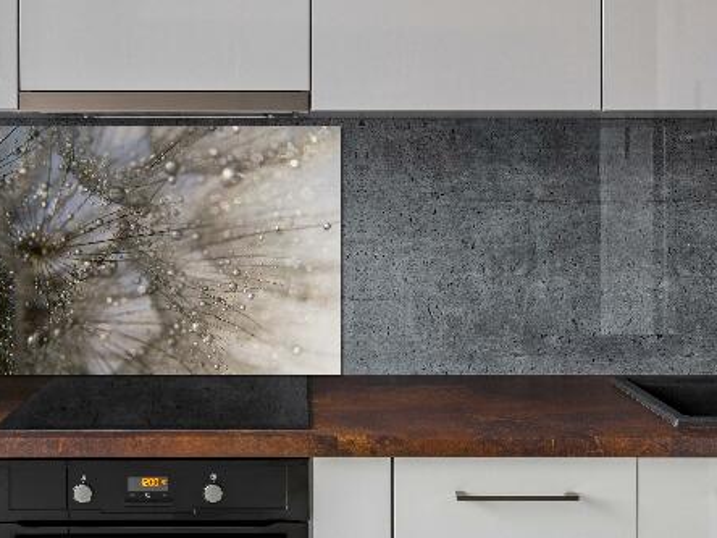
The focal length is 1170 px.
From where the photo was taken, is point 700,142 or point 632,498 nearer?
point 632,498

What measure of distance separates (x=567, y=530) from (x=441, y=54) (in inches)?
33.7

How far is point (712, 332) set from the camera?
8.29ft

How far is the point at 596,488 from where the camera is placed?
1.87m

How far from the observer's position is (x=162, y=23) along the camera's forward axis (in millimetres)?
2093

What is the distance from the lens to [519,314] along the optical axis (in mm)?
2518

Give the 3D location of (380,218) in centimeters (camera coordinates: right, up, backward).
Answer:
(5, 11, -249)

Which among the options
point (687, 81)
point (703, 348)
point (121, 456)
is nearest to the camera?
point (121, 456)

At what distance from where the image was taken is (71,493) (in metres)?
1.82

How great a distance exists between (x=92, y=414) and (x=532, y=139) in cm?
109

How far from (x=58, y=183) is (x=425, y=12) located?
868mm

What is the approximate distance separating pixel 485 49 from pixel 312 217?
0.55 meters

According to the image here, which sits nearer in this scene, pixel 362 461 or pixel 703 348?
pixel 362 461

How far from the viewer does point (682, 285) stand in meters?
2.52

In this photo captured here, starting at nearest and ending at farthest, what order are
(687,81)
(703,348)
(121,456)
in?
(121,456), (687,81), (703,348)

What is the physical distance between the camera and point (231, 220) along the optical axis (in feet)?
8.07

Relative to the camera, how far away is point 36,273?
2.46 meters

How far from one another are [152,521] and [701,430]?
34.7 inches

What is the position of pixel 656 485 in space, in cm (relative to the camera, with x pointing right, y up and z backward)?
(47, -34, -187)

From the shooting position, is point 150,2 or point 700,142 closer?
point 150,2

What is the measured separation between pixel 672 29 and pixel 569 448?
80 cm

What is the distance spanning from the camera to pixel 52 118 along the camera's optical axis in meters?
2.43

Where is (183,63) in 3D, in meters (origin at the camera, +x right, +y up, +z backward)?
(-0.32, 0.37, -2.10)
